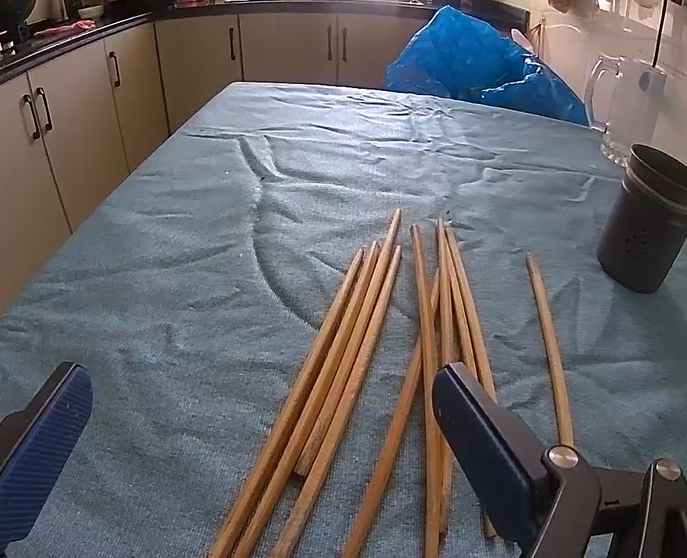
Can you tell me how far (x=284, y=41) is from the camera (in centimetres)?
139.0

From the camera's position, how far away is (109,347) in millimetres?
221

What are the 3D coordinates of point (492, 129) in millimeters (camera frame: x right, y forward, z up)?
(214, 544, 200)

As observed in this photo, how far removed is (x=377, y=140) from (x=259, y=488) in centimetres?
40.3

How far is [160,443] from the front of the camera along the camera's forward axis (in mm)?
183

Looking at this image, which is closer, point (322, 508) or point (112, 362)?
point (322, 508)

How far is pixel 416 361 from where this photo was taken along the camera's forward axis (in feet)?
0.77

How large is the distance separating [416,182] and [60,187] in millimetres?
1076

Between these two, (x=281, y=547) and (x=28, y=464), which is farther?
(x=281, y=547)

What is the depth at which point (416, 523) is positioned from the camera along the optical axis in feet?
0.55

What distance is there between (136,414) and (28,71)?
3.496ft

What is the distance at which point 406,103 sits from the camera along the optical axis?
59.3 centimetres

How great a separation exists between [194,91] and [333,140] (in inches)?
53.49

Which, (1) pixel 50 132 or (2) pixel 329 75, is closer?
(1) pixel 50 132

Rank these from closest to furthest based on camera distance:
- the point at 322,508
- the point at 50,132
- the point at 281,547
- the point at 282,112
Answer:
the point at 281,547 → the point at 322,508 → the point at 282,112 → the point at 50,132

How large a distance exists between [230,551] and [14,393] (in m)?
0.15

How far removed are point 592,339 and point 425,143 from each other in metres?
0.31

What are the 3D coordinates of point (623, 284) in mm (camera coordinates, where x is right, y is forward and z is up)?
(244, 310, -10)

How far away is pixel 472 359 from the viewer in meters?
0.24

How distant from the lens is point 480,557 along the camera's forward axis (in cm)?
15.5

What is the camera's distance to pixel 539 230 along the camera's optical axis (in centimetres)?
36.2

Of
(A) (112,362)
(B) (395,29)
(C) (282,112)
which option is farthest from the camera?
(B) (395,29)

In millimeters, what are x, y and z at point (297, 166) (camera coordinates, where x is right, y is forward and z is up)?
(-44, 411, 112)
